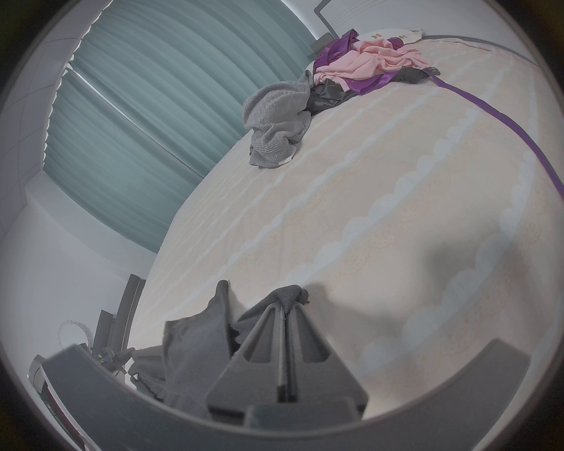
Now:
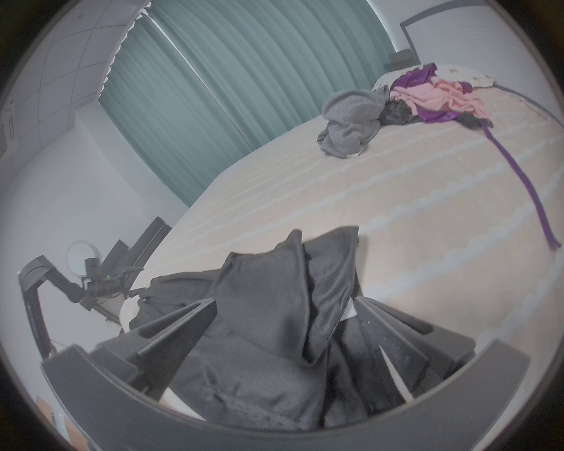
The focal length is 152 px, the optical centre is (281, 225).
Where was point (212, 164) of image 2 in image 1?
[167, 205]
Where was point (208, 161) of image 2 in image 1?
[162, 203]
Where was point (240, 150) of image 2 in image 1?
[191, 183]
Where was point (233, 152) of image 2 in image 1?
[184, 187]
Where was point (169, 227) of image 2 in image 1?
[146, 282]
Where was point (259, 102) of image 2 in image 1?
[195, 128]
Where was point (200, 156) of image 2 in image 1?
[154, 200]
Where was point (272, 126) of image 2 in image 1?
[214, 149]
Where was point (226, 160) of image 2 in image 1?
[180, 196]
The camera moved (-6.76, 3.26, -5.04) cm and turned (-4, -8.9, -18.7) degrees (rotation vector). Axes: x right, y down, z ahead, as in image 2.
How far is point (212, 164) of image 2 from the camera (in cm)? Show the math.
Same point in image 1: (167, 205)
Lens distortion: too large to triangulate
Depth by eye ≈ 176.4 cm
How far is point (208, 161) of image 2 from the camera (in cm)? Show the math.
Same point in image 1: (162, 203)
Lens distortion: too large to triangulate
Depth by eye ≈ 174.9 cm
